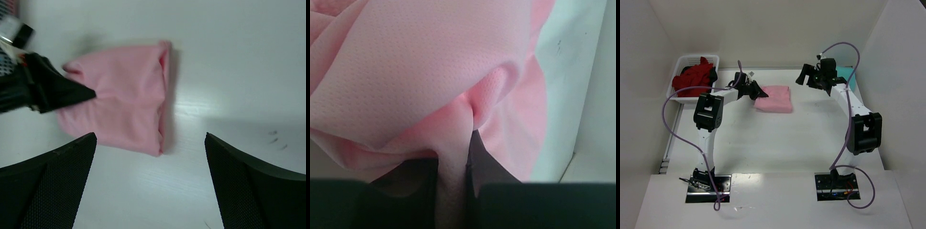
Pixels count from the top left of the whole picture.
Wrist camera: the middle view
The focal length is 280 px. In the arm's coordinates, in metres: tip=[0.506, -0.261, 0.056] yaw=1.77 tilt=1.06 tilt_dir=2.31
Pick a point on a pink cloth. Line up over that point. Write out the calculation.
Pink cloth: at (417, 50)
Spot straight below the gripper: (407, 110)
Gap right in the image: about -0.031 m (measured in the arm's xy plane; from this camera angle, the point appears right of the landing spot)
Gap up in the image: about 0.049 m
Image right, in the arm's axes = (cos(yaw), sin(yaw)) = (cos(1.77), sin(1.77)) = (-0.198, 0.980)
Image up, in the arm's axes = (-sin(yaw), cos(yaw)) = (-0.980, -0.198)
Move = gap right * image right + gap up * image up = -0.031 * (-0.198, 0.980) + 0.049 * (-0.980, -0.198) = (-0.042, -0.040) m
New position = tip + move = (0.506, -0.261) + (-0.042, -0.040) = (0.464, -0.301) m
Length of the move = sqrt((-0.042)^2 + (-0.040)^2) = 0.058 m
Lined up before the move (within 0.02 m)? 0.058 >= 0.02, so no
